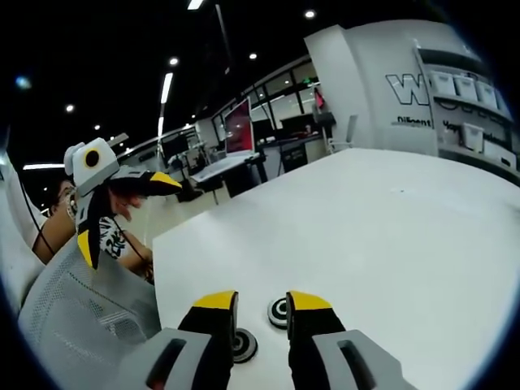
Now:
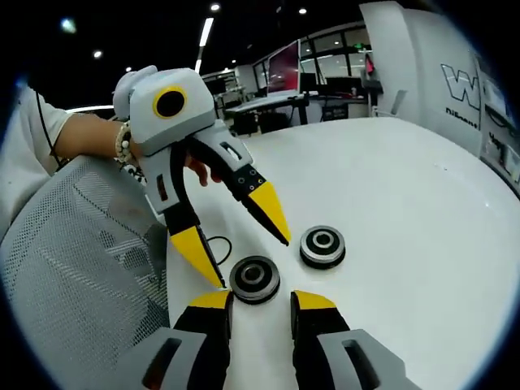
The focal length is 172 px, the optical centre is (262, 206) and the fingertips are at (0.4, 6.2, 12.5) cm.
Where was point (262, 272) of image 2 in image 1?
[242, 341]
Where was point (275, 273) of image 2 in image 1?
[252, 339]
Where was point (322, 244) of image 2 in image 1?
[284, 311]
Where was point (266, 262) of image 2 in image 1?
[244, 332]
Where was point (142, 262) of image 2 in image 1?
[134, 332]
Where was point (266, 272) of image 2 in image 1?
[244, 340]
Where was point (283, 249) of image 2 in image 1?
[256, 319]
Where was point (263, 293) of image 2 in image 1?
[245, 355]
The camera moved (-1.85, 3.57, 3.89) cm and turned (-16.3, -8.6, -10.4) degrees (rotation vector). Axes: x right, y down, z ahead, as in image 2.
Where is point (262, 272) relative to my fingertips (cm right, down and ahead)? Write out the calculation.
Same point in image 1: (242, 341)
Lens distortion: too large to triangulate
Depth by eye ≈ 13.2 cm
Right of the camera ≈ 0.1 cm
Down from the camera ≈ 5.3 cm
From the fingertips = (right, down, depth) − fingertips = (0.1, 5.3, 13.2) − (0.4, 6.2, 12.5) = (-0.3, -0.9, 0.7) cm
Would closing now pinch that exact spot? maybe
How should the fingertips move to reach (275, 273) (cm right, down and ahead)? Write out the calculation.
Same point in image 1: (252, 339)
Lens distortion: too large to triangulate
Depth by eye ≈ 13.2 cm
Right of the camera ≈ 1.1 cm
Down from the camera ≈ 5.4 cm
From the fingertips = (right, down, depth) − fingertips = (1.1, 5.4, 13.2) − (0.4, 6.2, 12.5) = (0.7, -0.8, 0.7) cm
Would closing now pinch that exact spot? maybe
